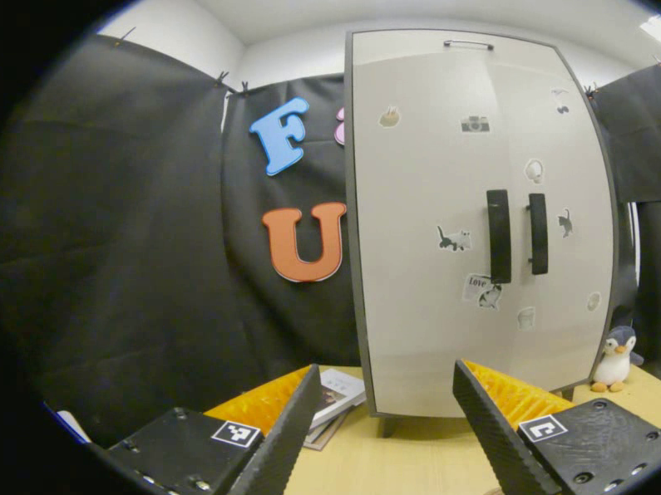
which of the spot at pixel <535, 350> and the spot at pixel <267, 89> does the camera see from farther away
spot at pixel <267, 89>

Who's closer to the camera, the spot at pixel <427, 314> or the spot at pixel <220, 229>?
spot at pixel <427, 314>

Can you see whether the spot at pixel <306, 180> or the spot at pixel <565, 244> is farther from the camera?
spot at pixel <306, 180>

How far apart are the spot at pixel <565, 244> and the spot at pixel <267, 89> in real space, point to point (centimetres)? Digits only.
120.1

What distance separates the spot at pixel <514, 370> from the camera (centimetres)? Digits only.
33.5

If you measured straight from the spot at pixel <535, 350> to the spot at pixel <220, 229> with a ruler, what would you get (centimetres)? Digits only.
98.6

